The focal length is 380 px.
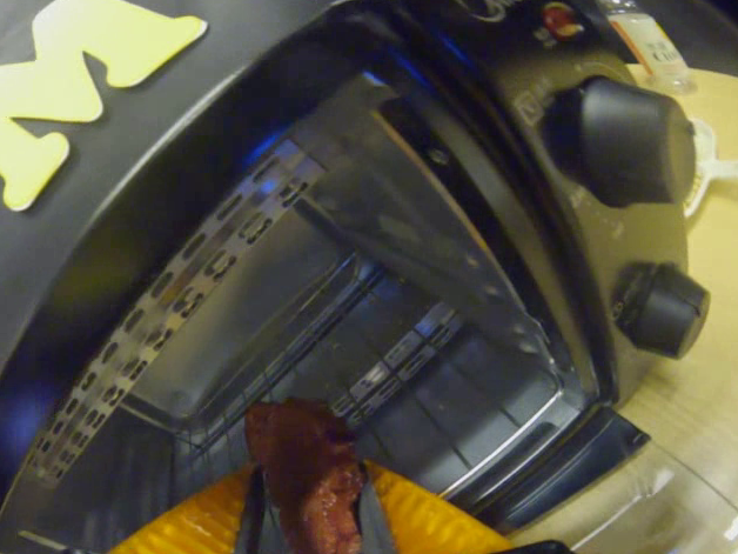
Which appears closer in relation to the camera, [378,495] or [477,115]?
[477,115]

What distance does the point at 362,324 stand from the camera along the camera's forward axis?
0.791 feet

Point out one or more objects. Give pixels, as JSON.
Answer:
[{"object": "wire rack", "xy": [357, 349]}, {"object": "black toaster oven", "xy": [487, 44]}, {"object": "small bottle", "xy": [645, 32]}]

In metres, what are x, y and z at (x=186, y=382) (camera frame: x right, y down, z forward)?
(-0.156, 0.103, 0.287)

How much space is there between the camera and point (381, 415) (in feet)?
0.61

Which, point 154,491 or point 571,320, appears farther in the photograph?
point 154,491

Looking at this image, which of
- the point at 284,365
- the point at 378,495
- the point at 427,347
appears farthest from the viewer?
the point at 284,365

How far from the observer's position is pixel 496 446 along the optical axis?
0.13m

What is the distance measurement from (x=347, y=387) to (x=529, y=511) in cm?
12.7

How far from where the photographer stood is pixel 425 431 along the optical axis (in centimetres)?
16.0

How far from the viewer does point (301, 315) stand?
28.8 centimetres

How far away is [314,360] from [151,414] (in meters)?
0.17

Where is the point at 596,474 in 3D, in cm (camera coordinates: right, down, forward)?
(9.6, 8.3, 10.9)

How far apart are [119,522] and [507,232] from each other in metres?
0.27

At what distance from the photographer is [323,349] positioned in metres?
0.25

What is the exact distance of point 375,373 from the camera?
20.1 cm

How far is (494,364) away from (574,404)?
47mm

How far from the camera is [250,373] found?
277mm
